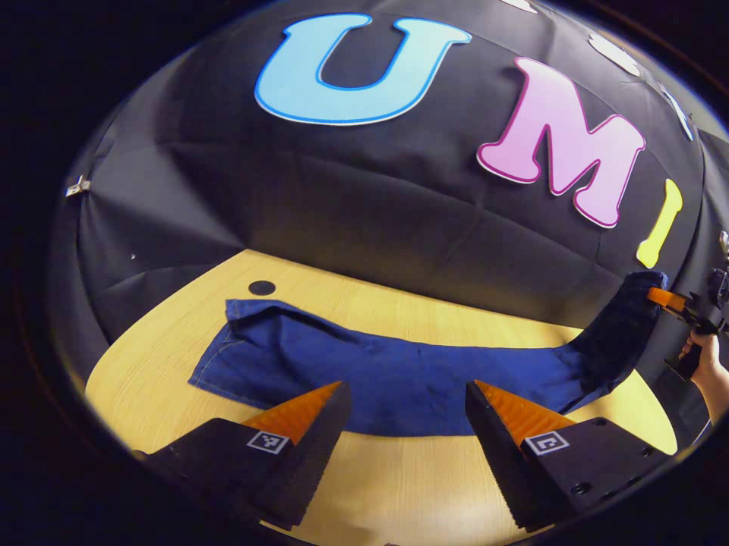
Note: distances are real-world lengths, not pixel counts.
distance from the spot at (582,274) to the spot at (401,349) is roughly forty-four centimetres
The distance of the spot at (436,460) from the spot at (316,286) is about forty centimetres.
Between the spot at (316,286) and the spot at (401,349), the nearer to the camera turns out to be the spot at (401,349).
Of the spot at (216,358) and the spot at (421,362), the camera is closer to the spot at (216,358).
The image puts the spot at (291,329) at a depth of thirty-one centimetres.
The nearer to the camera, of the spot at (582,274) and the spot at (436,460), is the spot at (436,460).
